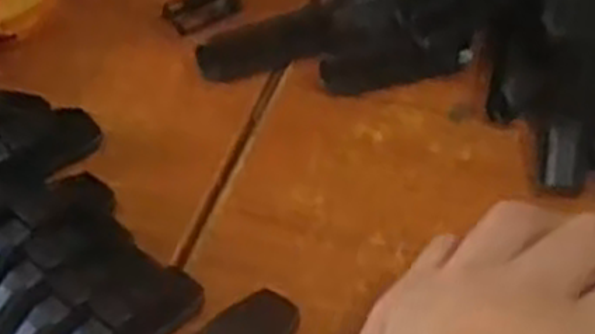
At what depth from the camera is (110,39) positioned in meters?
0.564

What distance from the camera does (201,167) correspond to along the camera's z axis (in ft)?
1.622

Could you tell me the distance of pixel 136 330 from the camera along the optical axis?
41.4 cm

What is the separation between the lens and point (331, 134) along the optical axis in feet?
1.649

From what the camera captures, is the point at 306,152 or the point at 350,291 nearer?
the point at 350,291

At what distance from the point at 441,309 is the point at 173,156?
0.181 meters

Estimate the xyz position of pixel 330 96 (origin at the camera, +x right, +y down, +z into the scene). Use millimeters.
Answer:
(15, -33, 517)

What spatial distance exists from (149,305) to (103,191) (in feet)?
0.273

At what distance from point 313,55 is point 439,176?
9.4 cm

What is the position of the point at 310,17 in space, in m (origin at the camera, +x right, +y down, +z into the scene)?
(0.006, -0.072, 0.533)

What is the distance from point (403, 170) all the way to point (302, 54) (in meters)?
0.087

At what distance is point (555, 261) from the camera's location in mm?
368

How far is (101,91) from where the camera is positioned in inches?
20.93

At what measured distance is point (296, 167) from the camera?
1.607ft

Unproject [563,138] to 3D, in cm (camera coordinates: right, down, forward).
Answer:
(11.4, -1.2, 47.1)

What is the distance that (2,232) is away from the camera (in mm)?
451

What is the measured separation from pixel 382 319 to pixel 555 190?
0.125 meters

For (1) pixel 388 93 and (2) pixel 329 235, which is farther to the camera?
(1) pixel 388 93

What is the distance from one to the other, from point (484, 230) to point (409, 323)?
4.6 centimetres

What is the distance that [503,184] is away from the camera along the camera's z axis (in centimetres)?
47.6
